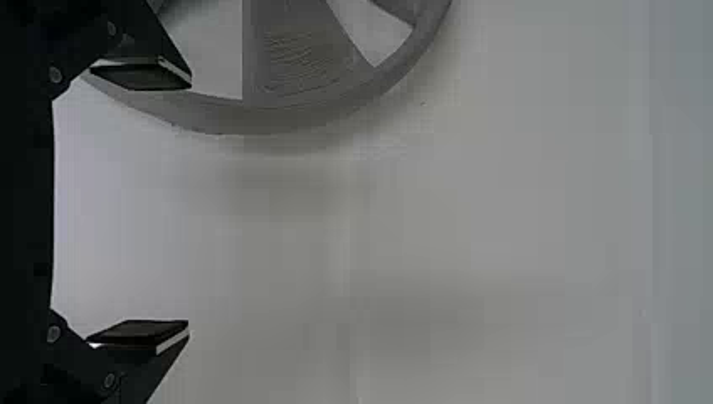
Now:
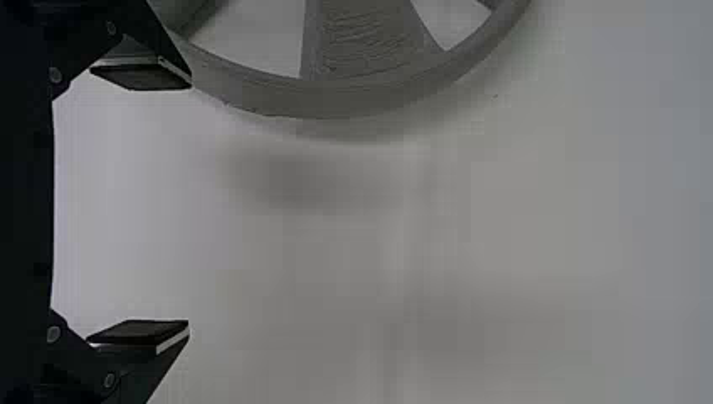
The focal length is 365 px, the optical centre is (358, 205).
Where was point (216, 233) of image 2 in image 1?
[167, 248]
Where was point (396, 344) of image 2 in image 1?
[346, 336]
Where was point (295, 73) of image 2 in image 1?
[237, 94]
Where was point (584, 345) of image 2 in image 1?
[511, 320]
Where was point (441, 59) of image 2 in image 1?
[370, 75]
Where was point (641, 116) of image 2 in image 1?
[545, 119]
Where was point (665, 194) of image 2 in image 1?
[569, 184]
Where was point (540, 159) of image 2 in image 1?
[463, 160]
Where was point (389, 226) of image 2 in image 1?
[333, 229]
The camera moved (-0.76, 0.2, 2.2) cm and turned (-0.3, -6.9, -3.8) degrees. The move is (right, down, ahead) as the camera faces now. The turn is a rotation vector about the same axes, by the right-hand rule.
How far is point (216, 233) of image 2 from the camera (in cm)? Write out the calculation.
Match in image 1: (167, 248)
Lens distortion: small
Corrected for the turn = (167, 248) rotated by (0.3, 6.9, 3.8) degrees = (218, 233)
Parallax in x = 218 - 216 = 2 px, too small to triangulate
Depth by eye: about 21.7 cm
